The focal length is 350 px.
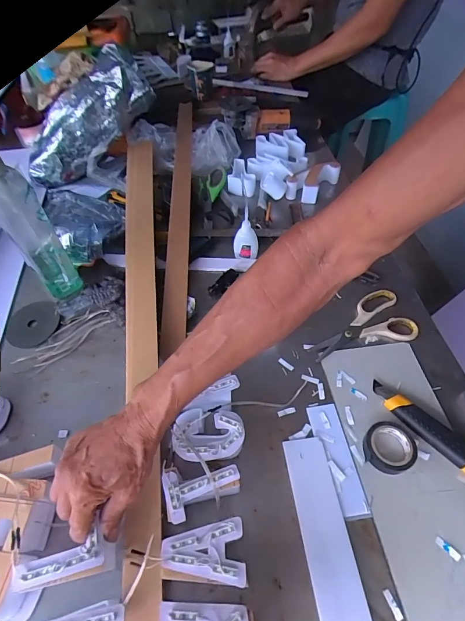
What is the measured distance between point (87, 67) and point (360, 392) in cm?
93.7

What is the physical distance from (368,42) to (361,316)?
0.986m

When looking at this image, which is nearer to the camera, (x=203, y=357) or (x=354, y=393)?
(x=203, y=357)

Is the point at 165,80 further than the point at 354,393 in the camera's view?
Yes

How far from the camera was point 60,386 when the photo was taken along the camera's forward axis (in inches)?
20.20

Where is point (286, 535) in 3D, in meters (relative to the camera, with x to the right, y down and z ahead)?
(0.061, 0.255, 0.396)

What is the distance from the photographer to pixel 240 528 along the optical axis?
1.188ft

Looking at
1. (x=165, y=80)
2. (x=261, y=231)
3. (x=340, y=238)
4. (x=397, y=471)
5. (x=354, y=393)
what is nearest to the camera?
(x=340, y=238)

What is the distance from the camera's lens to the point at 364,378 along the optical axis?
504 millimetres

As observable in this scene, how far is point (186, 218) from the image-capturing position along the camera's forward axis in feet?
2.324

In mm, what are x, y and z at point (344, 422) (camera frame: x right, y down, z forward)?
(150, 149, 468)

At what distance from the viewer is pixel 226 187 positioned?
2.558 feet

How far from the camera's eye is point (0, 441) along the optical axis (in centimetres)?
46.4

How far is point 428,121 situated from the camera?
23.5 cm

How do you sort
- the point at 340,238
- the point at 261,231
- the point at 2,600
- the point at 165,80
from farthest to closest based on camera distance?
the point at 165,80
the point at 261,231
the point at 2,600
the point at 340,238

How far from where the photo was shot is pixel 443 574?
366 millimetres

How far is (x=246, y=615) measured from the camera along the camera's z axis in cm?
31.9

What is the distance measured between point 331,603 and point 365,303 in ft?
1.324

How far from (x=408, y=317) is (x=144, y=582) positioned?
0.508 m

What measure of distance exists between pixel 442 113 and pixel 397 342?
38.4 cm

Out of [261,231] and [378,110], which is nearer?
[261,231]

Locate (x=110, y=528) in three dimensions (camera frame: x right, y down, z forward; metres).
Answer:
(-0.122, 0.217, 0.346)

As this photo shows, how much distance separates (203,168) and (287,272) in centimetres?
58.7
